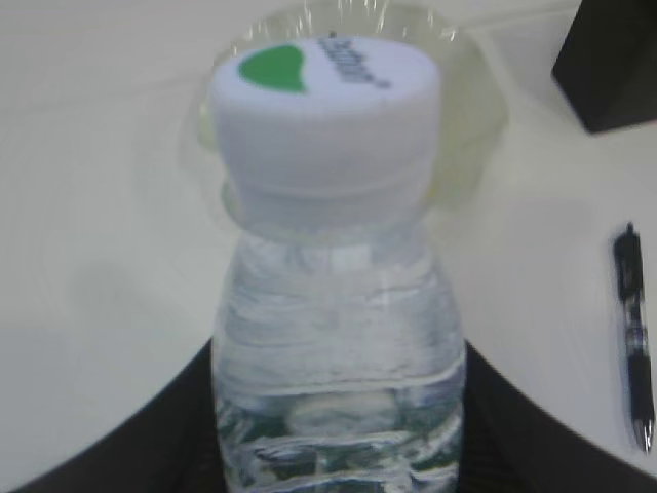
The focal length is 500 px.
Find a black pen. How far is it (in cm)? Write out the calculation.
Location: (626, 245)
Opposite edges: (625, 233), (649, 451)
Span in pixels = √((649 - 625)² + (451 - 233)²) = 219 px
Actual span ≈ 14.1 cm
Depth = focal length × actual span / span in pixels = 500 × 14.1 / 219 = 32.2 cm
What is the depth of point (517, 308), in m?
0.34
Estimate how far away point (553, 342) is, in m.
0.32
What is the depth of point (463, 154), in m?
0.36
